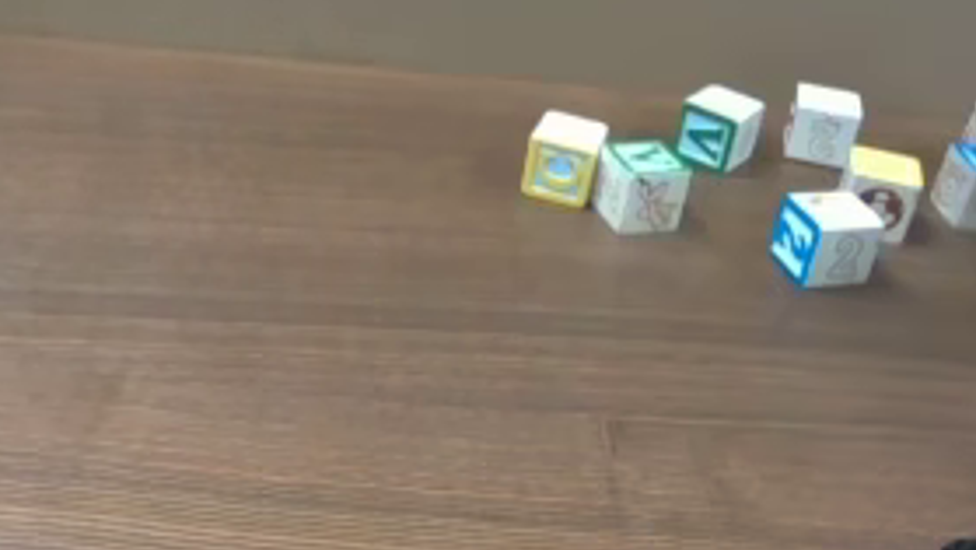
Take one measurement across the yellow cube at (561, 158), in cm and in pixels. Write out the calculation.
Actual size ≈ 4.0 cm
Edge pixels: (549, 202), (573, 118)
Size in the image = √((573 − 549)² + (202 − 118)²) = 87 px
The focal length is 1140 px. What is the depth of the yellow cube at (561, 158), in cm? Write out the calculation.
Depth = focal length × actual size / size in the image = 1140 × 4.0 / 87 = 52.4 cm
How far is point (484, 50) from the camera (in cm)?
63.3
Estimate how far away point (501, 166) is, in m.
0.547
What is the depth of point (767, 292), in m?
0.469
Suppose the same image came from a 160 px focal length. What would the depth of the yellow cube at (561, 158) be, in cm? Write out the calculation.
Depth = focal length × actual size / size in the image = 160 × 4.0 / 87 = 7.4 cm
